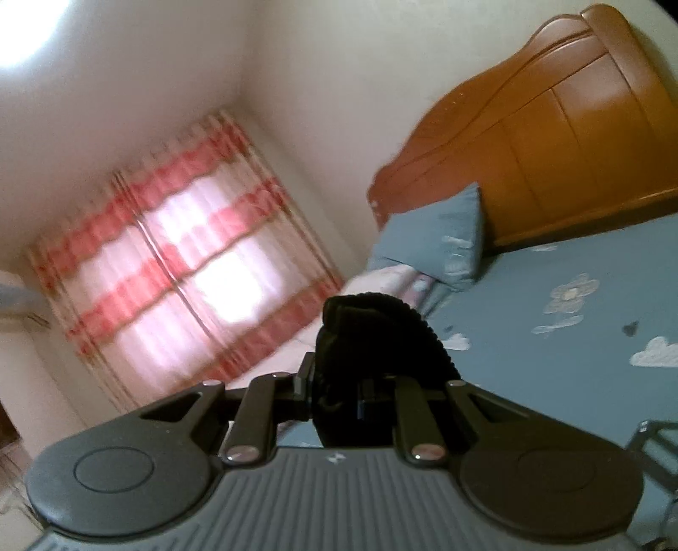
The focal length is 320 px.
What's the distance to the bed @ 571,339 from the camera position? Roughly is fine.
About 20 inches
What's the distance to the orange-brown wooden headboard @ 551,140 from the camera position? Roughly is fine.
About 29 inches
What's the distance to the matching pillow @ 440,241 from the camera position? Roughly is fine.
About 46 inches
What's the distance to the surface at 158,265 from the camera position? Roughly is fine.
About 90 inches
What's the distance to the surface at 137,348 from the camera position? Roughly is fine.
About 86 inches
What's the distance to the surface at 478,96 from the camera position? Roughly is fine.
About 35 inches
